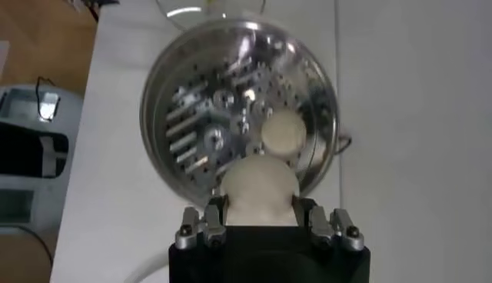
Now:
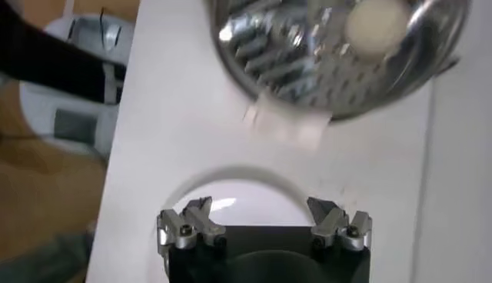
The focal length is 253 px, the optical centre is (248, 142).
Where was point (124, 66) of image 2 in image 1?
[65, 136]
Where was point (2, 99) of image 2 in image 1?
out of view
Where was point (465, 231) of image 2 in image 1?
[379, 271]
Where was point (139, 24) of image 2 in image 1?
[83, 122]
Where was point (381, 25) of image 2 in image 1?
[286, 136]
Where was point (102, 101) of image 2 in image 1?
[40, 175]
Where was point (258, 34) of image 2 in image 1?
[192, 145]
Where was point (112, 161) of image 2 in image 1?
[57, 259]
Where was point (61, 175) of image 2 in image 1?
out of view
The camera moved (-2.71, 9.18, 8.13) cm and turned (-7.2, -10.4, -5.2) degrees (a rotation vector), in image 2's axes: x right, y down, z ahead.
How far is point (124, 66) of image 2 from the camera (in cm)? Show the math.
In image 1: (65, 136)
Lens distortion: small
Corrected for the turn = (65, 136) rotated by (7.2, 10.4, 5.2) degrees = (128, 93)
Disparity in y = 93 - 66 = 27 px
Pixels from centre = 93 - 142 = -49 px
Depth = (focal length * move down - pixels from centre * move ahead) / disparity = (253 * 9.18 - (-49) * 8.13) / 27 = (2322.54 - (-398.37)) / 27 = 2720.91 / 27 = 100.8 cm
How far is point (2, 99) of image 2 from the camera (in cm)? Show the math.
In image 1: out of view, so can't triangulate
Depth by eye ~ 117.5 cm
